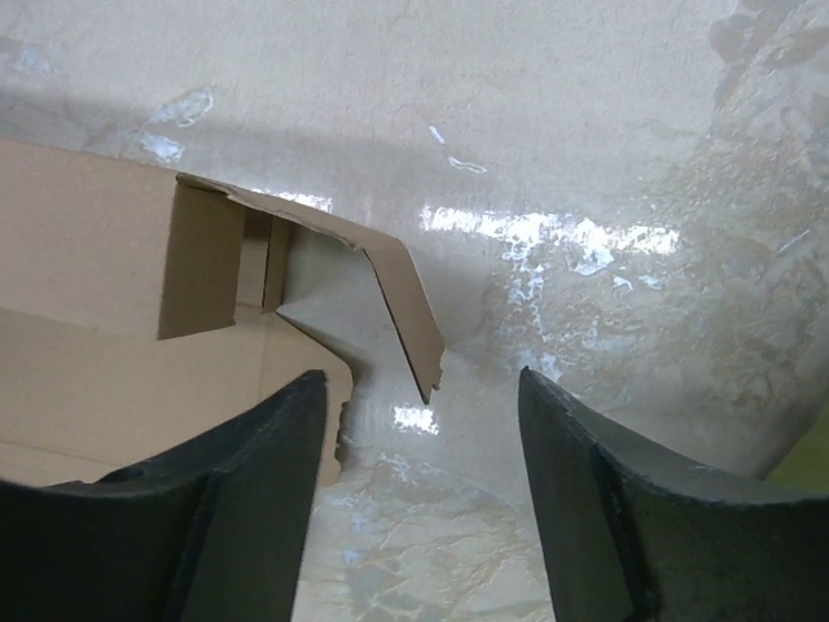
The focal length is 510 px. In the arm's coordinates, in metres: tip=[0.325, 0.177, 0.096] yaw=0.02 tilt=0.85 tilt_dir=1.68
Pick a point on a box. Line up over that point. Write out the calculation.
Box: pixel (145, 331)
Spot straight below the gripper: (439, 354)
Gap right in the picture ~ -0.080 m
Gap up in the picture ~ 0.015 m
Picture right, in the arm's axes = (cos(yaw), sin(yaw)) = (cos(0.02), sin(0.02)) = (1.000, 0.020)
Picture up, in the arm's axes = (-sin(yaw), cos(yaw)) = (-0.020, 1.000)
Move = gap right * picture right + gap up * picture up = -0.080 * (1.000, 0.020) + 0.015 * (-0.020, 1.000) = (-0.080, 0.013) m
New position = tip + move = (0.325, 0.177) + (-0.080, 0.013) = (0.245, 0.190) m
Length of the move = sqrt((-0.080)**2 + 0.013**2) = 0.081 m
Lined up already (within 0.02 m)? 0.081 >= 0.02, so no
